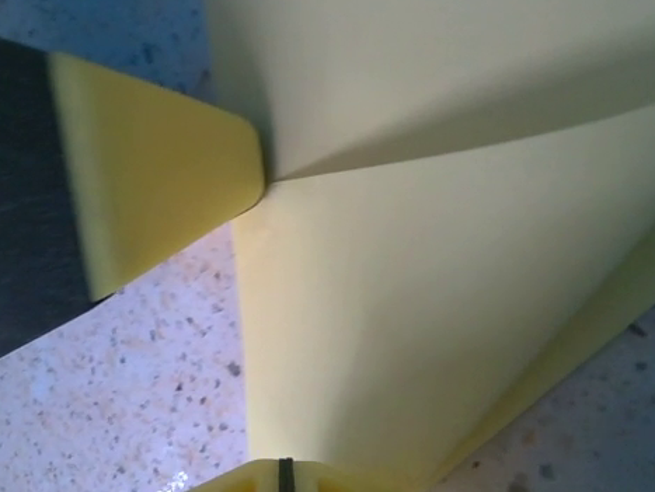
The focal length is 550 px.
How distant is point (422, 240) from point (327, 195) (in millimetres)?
20

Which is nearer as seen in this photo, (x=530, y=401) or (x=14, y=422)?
(x=530, y=401)

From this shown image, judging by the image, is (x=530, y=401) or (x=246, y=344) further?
(x=246, y=344)

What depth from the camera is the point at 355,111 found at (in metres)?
0.093

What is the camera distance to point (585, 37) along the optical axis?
7.2cm

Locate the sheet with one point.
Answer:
(434,240)

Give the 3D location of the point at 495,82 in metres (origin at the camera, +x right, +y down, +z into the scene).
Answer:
(0.023, -0.022, 0.079)

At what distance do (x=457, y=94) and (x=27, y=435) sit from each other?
0.679ft

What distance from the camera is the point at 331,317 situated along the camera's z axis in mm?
100

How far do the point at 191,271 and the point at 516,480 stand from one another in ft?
0.260

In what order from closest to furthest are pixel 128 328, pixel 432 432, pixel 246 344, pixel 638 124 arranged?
pixel 638 124 < pixel 432 432 < pixel 246 344 < pixel 128 328

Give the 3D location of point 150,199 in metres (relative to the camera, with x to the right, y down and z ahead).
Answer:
(-0.027, -0.007, 0.082)

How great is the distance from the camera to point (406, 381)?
0.092 meters

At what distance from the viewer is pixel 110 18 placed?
133 mm

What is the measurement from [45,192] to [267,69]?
48 millimetres

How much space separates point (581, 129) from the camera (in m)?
0.073

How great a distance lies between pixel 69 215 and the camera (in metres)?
0.075

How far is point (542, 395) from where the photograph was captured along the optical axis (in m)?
0.079
